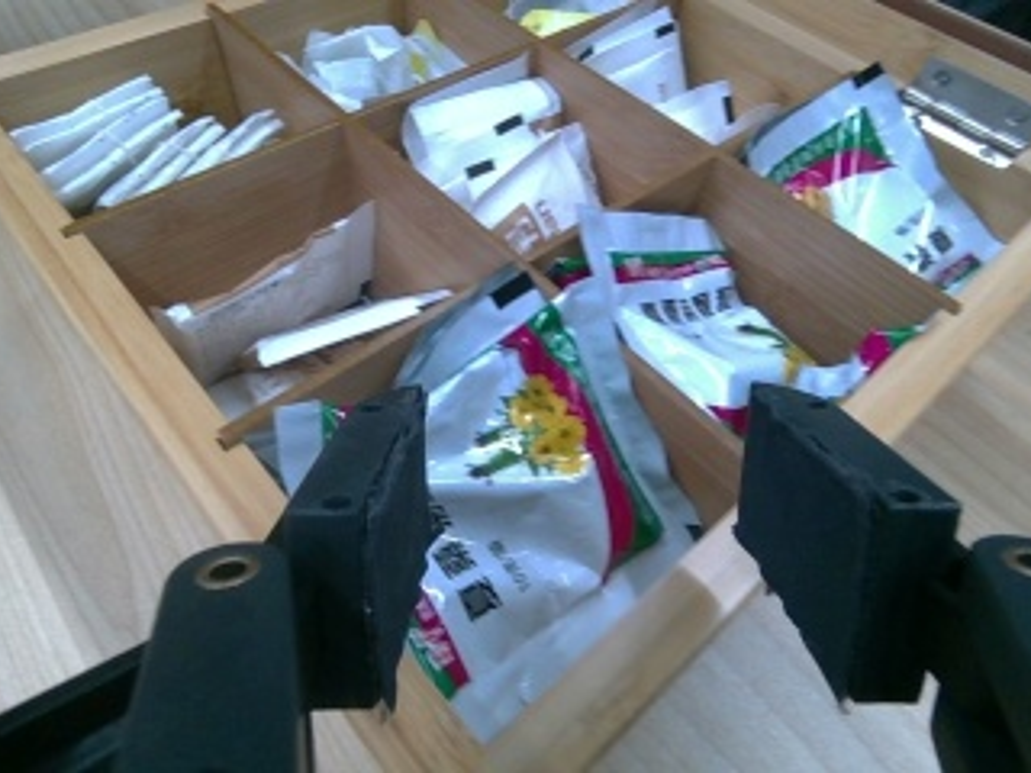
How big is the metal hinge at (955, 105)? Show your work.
Real size ≈ 3.6 cm
Edge pixels: (914, 85), (1029, 143)
Apparent size = √((1029 − 914)² + (143 − 85)²) = 129 px
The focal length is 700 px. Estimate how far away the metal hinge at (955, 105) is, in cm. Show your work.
Depth = focal length × real size / apparent size = 700 × 3.6 / 129 = 19.5 cm
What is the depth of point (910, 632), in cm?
6.9
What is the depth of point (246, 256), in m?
0.19
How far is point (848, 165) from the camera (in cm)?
20.7
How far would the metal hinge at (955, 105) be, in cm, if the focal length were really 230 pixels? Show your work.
Depth = focal length × real size / apparent size = 230 × 3.6 / 129 = 6.4 cm
